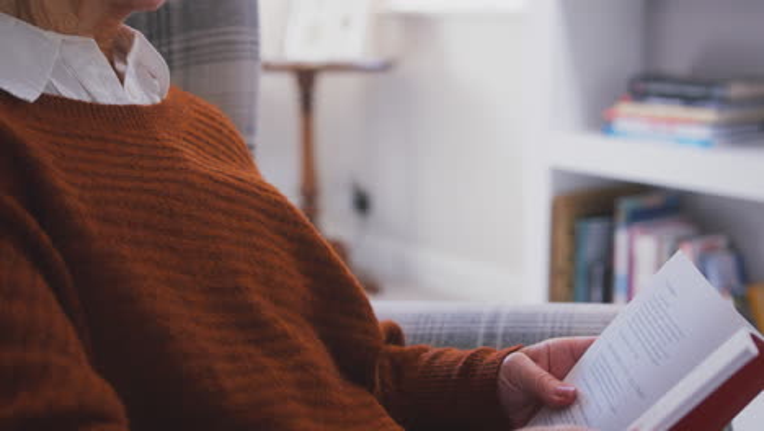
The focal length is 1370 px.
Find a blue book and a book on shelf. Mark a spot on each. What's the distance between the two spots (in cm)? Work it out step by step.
Blue book: at (624, 235), depth ≈ 278.7 cm
Book on shelf: at (567, 232), depth ≈ 282.7 cm
Difference in the image plane ≈ 11.1 cm
Depth difference = 282.7 - 278.7 = 4.0 cm
Straight-line distance = √(difference in the image plane² + depth difference²) = √(11.1² + 4.0²) = 11.8 cm
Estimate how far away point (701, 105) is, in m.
2.608
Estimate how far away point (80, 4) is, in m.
1.703
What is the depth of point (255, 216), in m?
1.794
